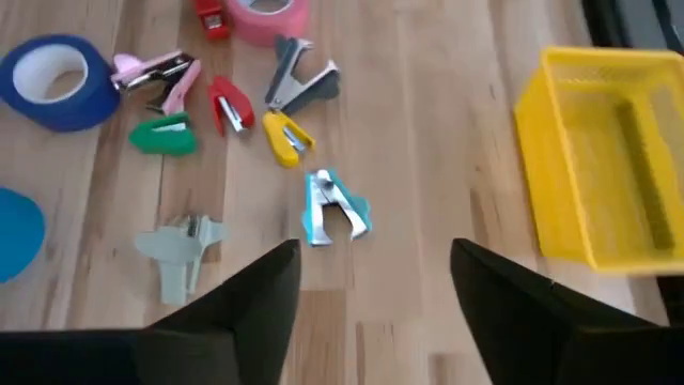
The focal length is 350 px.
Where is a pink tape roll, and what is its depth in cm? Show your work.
Location: (258, 25)
Edges: (233, 22), (306, 22)
Span in the image = 306 - 233 = 73 px
Real span ≈ 5.5 cm
Depth = focal length × real span / span in the image = 350 × 5.5 / 73 = 26.4 cm
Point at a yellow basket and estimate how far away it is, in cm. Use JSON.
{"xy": [600, 108], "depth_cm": 28.7}
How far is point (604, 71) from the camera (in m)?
0.26
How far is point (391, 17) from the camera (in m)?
0.30
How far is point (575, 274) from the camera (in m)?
0.25
